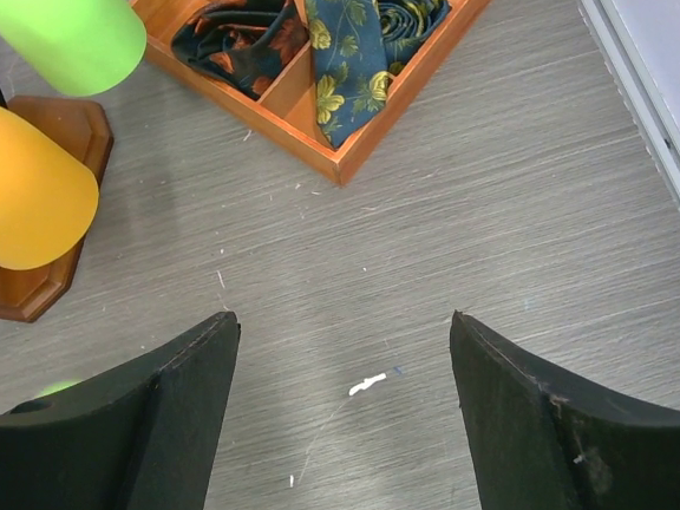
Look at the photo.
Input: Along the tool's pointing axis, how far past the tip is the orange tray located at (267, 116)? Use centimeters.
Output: Approx. 25.3 cm.
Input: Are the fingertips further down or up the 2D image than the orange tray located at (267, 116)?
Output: Down.
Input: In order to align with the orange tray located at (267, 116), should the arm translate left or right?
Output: Left.
